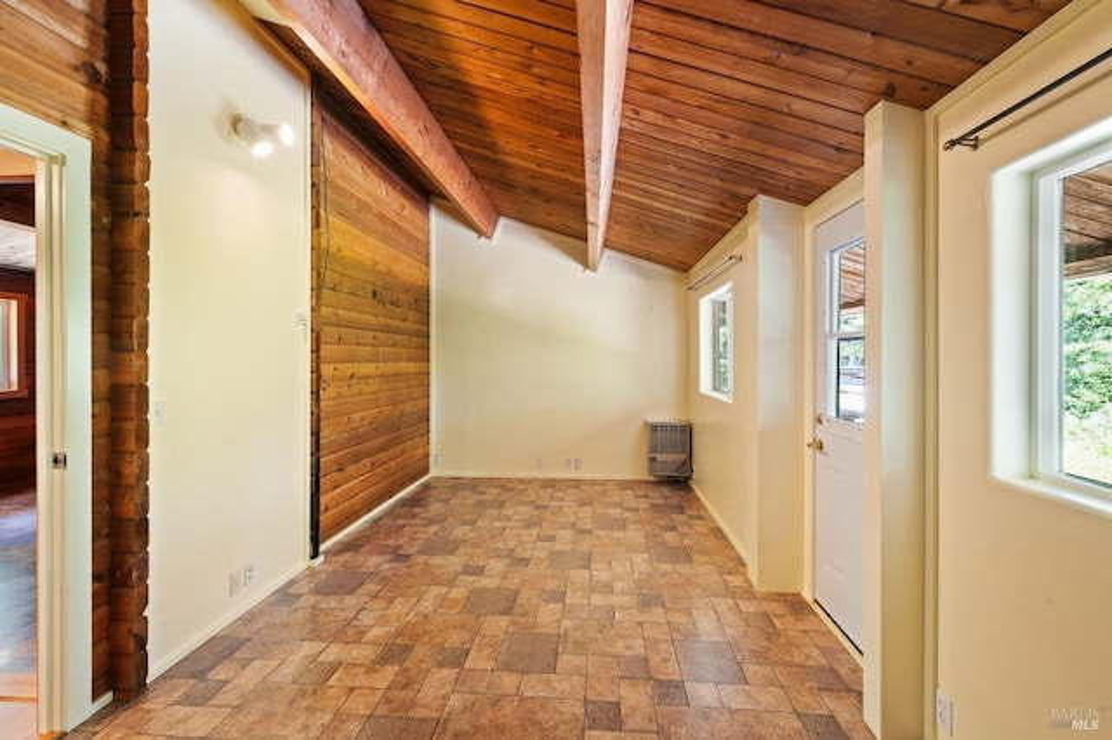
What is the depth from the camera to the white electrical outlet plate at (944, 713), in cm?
161.8
